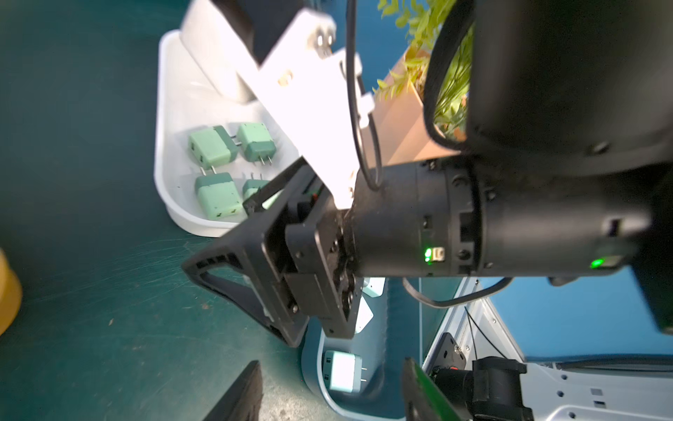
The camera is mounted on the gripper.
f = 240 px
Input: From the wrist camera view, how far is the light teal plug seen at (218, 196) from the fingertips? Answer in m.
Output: 0.238
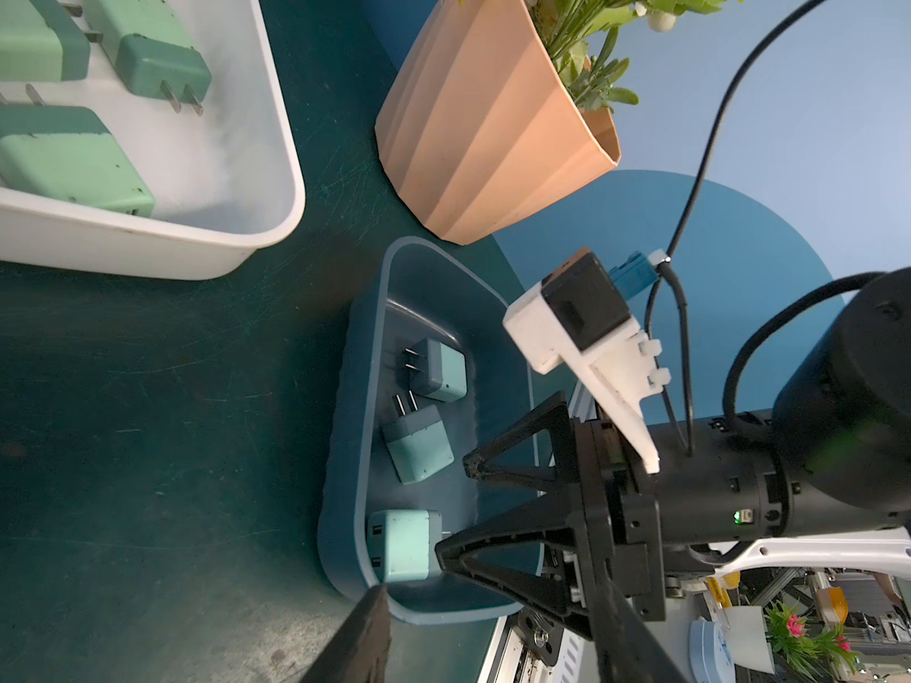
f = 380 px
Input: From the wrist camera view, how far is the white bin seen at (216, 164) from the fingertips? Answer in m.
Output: 0.279
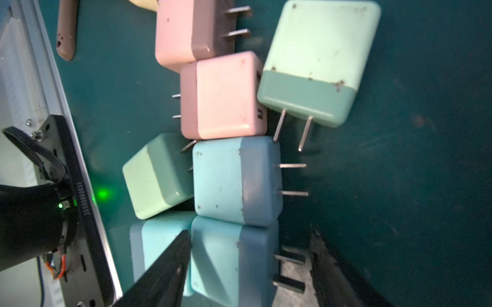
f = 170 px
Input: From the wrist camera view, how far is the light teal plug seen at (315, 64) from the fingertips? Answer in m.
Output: 0.089
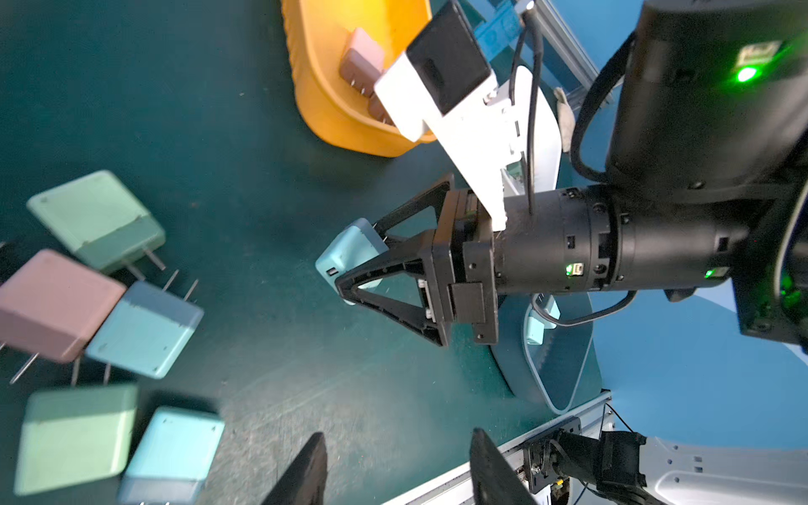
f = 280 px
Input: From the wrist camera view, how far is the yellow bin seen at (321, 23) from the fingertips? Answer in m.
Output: 0.359
